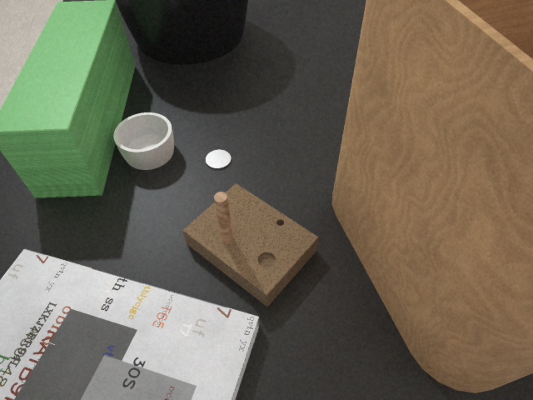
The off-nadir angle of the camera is 38 deg.
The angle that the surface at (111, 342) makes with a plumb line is 90 deg.
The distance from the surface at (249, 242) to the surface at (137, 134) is 0.183 m.
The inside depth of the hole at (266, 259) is 0.004 m.
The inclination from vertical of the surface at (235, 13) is 8 deg.
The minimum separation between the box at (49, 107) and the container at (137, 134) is 0.009 m.
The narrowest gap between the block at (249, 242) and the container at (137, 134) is 0.081 m.
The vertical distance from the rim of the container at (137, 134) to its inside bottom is 0.024 m.
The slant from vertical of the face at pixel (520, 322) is 0 deg.
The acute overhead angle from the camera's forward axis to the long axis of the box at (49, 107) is 1 deg.
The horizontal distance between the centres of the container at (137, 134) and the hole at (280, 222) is 0.165 m.
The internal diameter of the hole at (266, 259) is 0.013 m.
